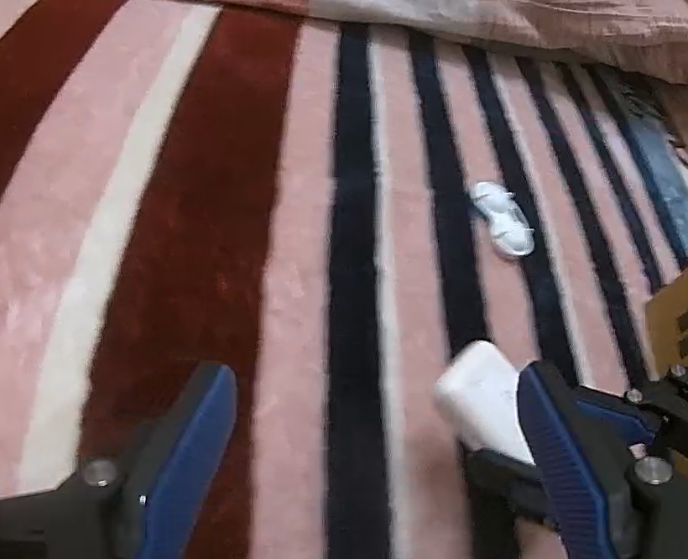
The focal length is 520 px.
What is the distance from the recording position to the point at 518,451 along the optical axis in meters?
0.20

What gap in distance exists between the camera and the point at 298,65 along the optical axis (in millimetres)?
371

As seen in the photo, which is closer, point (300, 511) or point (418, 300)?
point (300, 511)

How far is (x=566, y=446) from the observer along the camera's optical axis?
88 mm

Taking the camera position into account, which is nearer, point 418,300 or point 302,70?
point 418,300

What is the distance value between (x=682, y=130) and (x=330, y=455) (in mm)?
635

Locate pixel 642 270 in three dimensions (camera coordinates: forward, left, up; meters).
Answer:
(0.382, -0.250, 0.003)

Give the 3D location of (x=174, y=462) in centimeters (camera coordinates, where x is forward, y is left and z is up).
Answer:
(8.7, 3.1, -3.4)

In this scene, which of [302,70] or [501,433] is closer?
[501,433]

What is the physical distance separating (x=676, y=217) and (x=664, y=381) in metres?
0.35

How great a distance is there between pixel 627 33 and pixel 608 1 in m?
0.04

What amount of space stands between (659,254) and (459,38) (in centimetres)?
29.5

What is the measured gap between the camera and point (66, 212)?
0.23 meters

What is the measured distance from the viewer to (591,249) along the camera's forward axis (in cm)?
37.1

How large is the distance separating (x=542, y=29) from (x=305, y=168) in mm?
320

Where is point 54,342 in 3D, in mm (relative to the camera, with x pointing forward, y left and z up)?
(200, 128, -30)

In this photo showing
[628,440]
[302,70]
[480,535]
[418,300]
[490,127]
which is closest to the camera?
[628,440]

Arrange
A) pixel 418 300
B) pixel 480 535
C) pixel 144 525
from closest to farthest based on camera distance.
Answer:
pixel 144 525 → pixel 480 535 → pixel 418 300

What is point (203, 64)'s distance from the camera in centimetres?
33.4

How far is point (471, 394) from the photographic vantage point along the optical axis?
20.0cm

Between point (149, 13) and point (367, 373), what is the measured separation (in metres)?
0.32

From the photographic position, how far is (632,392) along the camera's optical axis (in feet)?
0.63

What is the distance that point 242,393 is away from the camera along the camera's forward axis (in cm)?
22.2
